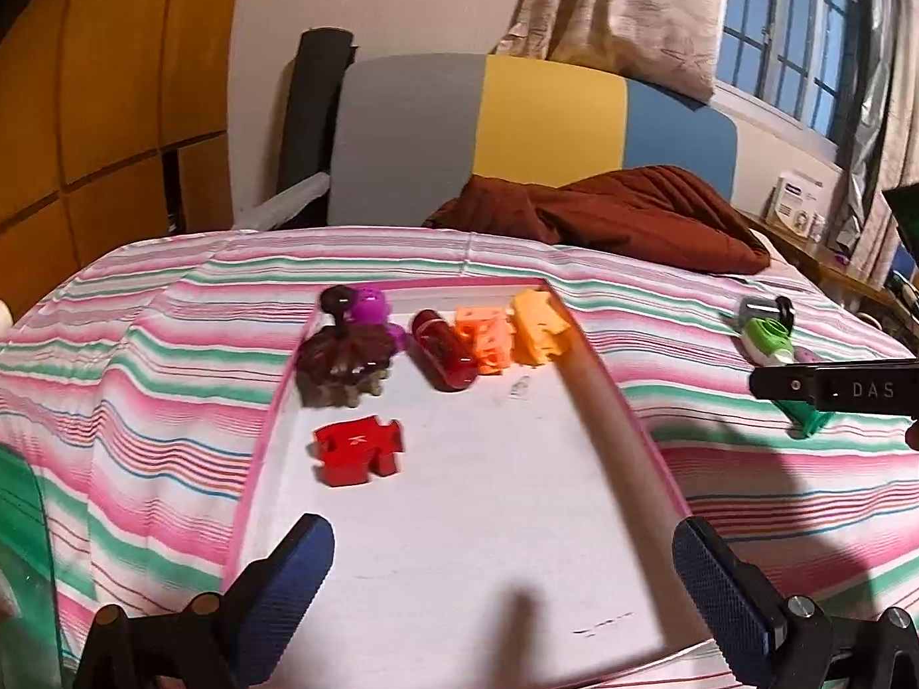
> Any idea how wide the red tube is?
26 millimeters
> please estimate depth for the red tube
247 millimeters
